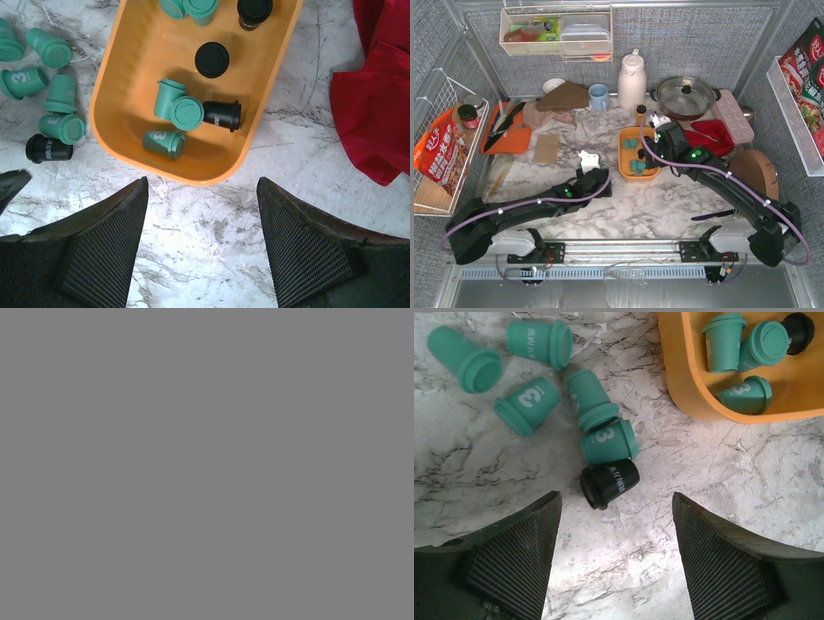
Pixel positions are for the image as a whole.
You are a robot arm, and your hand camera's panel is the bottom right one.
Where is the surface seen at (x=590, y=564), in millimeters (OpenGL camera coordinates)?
(-25, -85, -219)

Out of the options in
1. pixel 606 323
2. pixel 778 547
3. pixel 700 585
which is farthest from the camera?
pixel 606 323

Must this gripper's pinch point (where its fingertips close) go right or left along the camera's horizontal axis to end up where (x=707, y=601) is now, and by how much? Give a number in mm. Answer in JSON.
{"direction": "right", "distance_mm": 37}

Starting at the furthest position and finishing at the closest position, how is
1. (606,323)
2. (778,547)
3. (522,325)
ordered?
(606,323) > (522,325) > (778,547)

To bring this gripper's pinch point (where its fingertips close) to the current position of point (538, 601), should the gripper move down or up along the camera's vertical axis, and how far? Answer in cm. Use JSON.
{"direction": "down", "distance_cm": 3.8}

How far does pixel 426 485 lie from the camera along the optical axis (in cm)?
19.2

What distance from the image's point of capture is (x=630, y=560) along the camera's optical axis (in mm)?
226

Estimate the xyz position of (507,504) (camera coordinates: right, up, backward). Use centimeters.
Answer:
(-9.1, -3.1, -20.4)

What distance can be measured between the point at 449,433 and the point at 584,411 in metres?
0.11

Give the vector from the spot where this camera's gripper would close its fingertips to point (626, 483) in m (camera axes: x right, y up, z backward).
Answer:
(0.012, 0.005, -0.048)

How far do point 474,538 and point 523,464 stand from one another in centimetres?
13.3

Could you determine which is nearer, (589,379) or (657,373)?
(589,379)

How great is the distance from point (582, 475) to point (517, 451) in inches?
2.34

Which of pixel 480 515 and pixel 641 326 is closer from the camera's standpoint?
pixel 480 515

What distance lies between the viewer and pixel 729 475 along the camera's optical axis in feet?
0.81

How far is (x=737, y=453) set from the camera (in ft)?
0.82

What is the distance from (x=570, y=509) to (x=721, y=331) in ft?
0.65

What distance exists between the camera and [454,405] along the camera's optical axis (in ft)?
0.64

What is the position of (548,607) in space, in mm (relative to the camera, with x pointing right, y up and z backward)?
(-60, -119, -212)

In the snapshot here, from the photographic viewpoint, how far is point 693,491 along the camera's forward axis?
0.24 metres

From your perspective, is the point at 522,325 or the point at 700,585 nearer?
the point at 700,585

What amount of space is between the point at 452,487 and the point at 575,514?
9.9cm

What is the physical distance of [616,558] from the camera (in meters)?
0.22

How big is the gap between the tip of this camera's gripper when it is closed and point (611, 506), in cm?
7.5

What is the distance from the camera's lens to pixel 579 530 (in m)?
0.22

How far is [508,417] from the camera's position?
0.17 m

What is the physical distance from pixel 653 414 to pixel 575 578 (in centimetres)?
16.0
